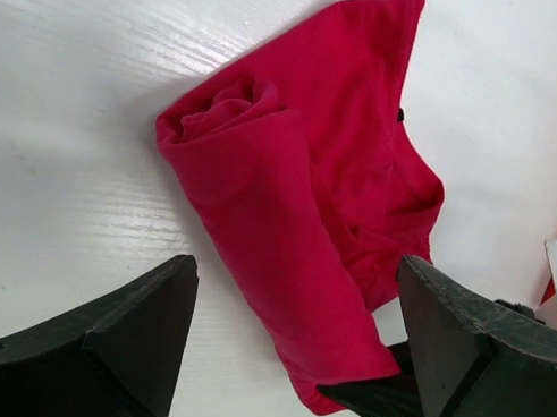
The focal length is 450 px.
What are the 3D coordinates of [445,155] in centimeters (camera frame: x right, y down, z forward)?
(13.5, -4.3, 35.0)

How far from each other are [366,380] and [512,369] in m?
0.208

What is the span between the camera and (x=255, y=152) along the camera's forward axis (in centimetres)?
19.9

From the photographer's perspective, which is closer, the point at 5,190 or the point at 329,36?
the point at 5,190

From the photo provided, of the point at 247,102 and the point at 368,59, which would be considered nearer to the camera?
the point at 247,102

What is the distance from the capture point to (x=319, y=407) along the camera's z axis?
29.7 centimetres

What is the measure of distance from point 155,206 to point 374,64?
5.98 inches

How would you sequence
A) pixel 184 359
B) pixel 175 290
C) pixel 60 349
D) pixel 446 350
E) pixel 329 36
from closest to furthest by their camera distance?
pixel 60 349 < pixel 446 350 < pixel 175 290 < pixel 329 36 < pixel 184 359

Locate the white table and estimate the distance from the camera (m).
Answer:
(61, 71), 0.195 m

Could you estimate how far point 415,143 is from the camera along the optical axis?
32.7cm

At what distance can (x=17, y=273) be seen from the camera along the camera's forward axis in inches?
8.32

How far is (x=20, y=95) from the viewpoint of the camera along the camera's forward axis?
0.190m

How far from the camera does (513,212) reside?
17.27 inches

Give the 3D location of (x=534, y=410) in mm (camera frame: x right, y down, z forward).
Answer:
(35, 28, 57)

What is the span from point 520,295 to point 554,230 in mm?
88

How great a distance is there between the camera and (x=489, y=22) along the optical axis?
32.7 cm

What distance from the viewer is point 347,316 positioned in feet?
0.770

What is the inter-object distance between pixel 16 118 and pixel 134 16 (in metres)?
0.066
